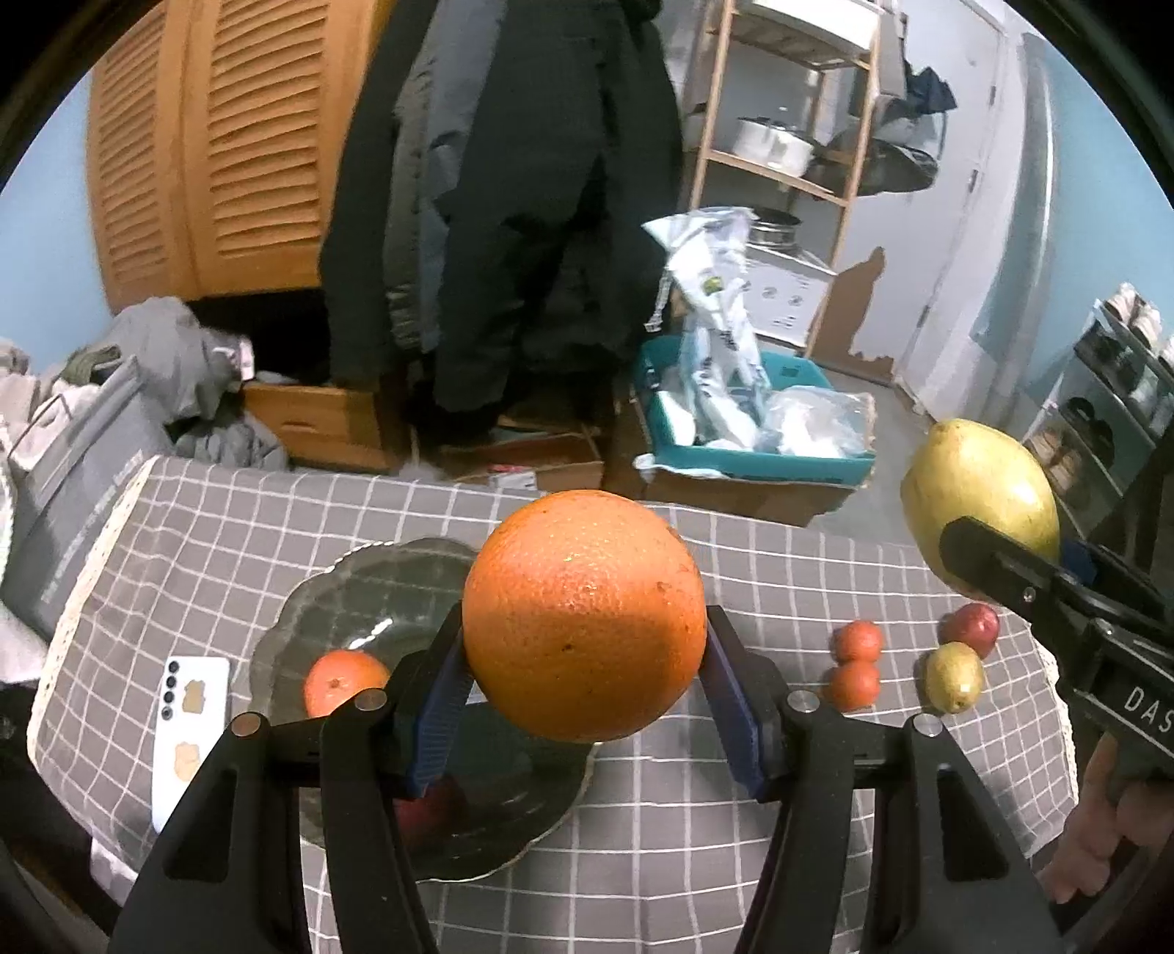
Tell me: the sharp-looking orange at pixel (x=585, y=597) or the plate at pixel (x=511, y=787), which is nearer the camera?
The sharp-looking orange.
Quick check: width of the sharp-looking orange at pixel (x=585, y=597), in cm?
About 5.3 cm.
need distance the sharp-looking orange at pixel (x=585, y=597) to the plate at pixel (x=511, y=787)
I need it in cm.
About 23.9 cm.
